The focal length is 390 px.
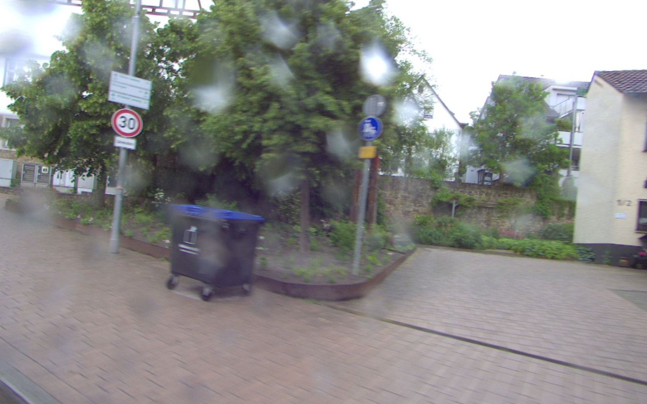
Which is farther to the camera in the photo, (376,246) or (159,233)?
(376,246)

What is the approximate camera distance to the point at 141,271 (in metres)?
7.14

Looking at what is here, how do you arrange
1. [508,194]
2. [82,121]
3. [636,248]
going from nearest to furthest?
[82,121]
[636,248]
[508,194]

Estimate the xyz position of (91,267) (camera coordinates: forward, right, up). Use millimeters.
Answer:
(7007, -4311, -1176)

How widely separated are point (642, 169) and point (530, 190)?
50.4 ft

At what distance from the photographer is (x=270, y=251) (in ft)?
29.1

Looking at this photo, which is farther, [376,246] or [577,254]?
[577,254]

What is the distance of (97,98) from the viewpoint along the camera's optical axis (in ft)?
38.7

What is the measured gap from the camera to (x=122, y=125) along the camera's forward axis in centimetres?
841

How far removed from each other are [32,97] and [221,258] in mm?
10220

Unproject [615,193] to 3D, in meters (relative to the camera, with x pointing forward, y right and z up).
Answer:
(14.84, 10.79, 0.26)

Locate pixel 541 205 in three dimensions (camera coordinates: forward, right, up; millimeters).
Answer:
(28937, 15837, -307)

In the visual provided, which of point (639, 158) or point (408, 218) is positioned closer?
point (639, 158)

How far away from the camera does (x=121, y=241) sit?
9.10 metres

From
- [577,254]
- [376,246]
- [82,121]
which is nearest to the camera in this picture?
[376,246]

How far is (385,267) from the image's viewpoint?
889cm

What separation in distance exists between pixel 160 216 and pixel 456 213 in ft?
58.1

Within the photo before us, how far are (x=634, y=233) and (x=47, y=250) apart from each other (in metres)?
18.4

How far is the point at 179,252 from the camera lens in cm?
583

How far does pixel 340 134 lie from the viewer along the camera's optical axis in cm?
709

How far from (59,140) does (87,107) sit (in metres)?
1.88

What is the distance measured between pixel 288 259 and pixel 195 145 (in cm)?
501

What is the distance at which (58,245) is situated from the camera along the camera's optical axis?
8.57m
